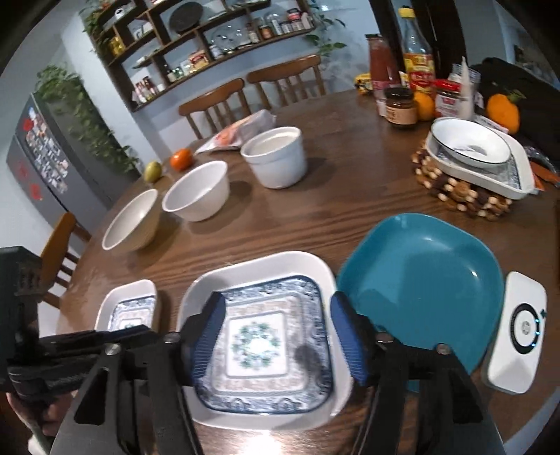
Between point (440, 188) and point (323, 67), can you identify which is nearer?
point (440, 188)

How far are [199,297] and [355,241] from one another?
17.6 cm

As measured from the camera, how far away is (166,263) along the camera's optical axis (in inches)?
11.97

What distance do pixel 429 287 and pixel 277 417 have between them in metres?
0.161

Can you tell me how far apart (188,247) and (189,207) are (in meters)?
0.066

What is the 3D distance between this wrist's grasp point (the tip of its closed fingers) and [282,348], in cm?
6.0

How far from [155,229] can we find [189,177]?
0.107m

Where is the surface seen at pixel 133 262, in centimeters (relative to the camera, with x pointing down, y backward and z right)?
(4.4, -34.3, -27.3)

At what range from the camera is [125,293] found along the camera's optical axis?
0.882ft

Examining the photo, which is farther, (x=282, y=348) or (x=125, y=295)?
(x=125, y=295)

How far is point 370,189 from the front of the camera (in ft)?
0.849

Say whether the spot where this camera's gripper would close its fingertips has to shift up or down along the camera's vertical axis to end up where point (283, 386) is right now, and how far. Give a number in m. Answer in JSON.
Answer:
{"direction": "down", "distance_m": 0.077}

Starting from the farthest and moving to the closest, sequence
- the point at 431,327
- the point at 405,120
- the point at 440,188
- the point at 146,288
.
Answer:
the point at 405,120 → the point at 146,288 → the point at 440,188 → the point at 431,327

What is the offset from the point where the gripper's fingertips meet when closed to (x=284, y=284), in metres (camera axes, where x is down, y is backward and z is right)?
(0.005, -0.068, 0.005)

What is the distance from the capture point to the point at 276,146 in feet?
1.031

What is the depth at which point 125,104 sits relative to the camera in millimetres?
937

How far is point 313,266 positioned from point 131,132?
1.571 meters

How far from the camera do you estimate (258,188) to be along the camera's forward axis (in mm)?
341

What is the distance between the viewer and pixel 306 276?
0.194 m

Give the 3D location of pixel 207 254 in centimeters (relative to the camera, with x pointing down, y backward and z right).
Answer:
(2.1, -28.4, -9.6)

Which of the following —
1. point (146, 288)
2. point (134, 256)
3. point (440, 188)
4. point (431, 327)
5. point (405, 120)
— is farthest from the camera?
point (134, 256)

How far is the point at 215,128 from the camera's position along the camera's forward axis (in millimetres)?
1165

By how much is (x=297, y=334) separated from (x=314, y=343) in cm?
1.6

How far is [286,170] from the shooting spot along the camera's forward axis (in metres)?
0.278

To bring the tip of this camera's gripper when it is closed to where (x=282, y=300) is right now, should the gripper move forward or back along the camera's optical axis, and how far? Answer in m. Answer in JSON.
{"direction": "forward", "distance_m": 0.058}

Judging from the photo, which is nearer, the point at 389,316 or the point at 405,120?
the point at 389,316

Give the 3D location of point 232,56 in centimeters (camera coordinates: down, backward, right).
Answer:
(-106.4, -89.9, -26.0)
